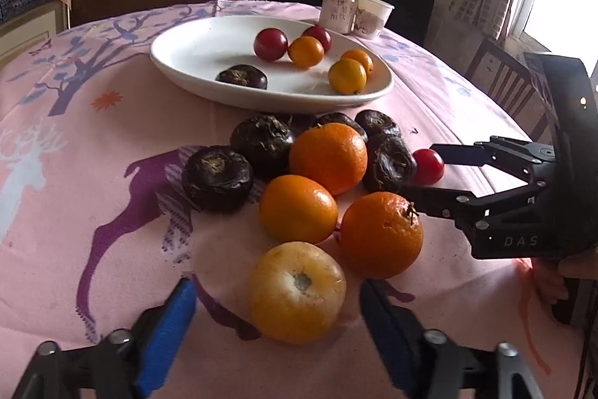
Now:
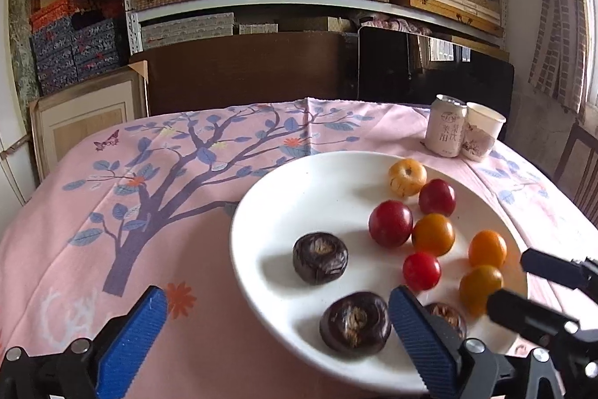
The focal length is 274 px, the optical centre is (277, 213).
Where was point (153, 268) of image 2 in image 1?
[89, 91]
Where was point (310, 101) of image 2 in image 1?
[220, 0]
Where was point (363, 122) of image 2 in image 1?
[265, 12]
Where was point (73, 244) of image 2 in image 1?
[21, 104]
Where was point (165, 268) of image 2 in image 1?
[99, 88]
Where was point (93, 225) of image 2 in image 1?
[38, 89]
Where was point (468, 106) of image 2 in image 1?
out of view
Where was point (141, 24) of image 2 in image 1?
out of view
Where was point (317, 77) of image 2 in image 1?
out of view
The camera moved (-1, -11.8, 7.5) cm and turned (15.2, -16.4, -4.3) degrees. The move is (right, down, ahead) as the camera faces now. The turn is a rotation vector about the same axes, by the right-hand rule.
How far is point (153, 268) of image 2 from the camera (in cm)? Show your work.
Match in image 1: (89, 91)
Lens distortion: too large to triangulate
Estimated depth ≈ 21.6 cm
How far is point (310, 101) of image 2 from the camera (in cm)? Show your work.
Match in image 1: (220, 0)
Lens distortion: too large to triangulate
Estimated depth ≈ 54.5 cm
